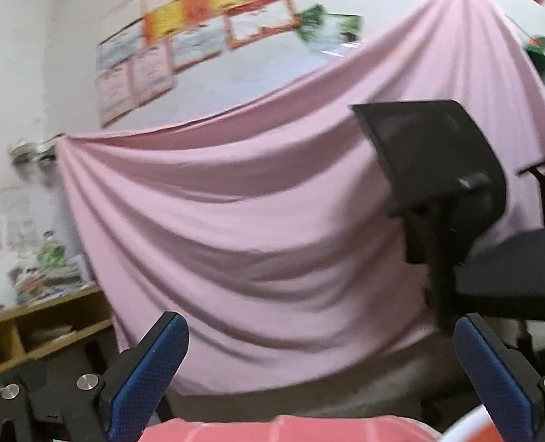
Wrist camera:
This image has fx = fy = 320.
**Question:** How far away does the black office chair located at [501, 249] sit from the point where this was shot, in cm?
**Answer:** Approximately 64.9 cm.

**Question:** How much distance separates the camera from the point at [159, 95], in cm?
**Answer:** Close to 115.4 cm.

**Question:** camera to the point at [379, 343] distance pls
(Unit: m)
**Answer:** I'd say 0.913 m.

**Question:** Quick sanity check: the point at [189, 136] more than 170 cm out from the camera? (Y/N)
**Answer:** N

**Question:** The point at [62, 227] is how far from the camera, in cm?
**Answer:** Depth: 125.4 cm.

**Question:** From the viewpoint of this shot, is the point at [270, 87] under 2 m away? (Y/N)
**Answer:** Y

